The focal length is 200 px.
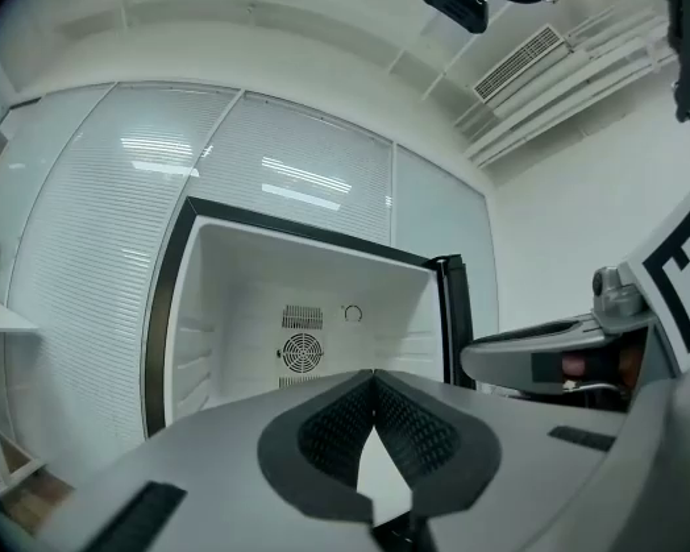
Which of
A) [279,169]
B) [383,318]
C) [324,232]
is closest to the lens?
[324,232]

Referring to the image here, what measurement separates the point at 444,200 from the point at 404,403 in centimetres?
159.4

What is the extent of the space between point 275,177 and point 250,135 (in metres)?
0.32

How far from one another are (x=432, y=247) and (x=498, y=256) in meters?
0.83

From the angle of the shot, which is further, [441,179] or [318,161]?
[441,179]

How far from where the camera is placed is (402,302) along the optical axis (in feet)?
1.33

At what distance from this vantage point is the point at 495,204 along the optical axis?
164.2 centimetres

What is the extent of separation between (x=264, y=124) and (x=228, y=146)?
261 millimetres

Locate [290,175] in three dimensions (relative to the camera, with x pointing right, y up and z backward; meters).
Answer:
(-0.291, 0.513, -0.955)

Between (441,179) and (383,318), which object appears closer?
(383,318)

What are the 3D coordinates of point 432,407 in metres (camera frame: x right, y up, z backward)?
(0.033, -0.052, -0.065)

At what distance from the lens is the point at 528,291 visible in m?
1.28

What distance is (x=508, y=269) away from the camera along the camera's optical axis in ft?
4.80

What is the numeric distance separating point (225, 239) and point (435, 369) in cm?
37.5

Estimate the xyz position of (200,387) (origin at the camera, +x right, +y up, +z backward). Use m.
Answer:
(-0.216, -0.165, -0.245)

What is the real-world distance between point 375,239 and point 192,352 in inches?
37.97

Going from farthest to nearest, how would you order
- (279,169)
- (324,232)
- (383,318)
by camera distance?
(279,169) > (383,318) > (324,232)

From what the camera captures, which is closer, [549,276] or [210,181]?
[210,181]

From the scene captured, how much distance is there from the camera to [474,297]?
127.5cm

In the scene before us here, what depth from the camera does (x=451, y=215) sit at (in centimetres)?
133.7

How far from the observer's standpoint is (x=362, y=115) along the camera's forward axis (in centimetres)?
121.9

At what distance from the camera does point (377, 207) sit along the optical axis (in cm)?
110.6

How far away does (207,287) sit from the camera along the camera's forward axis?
0.25 m
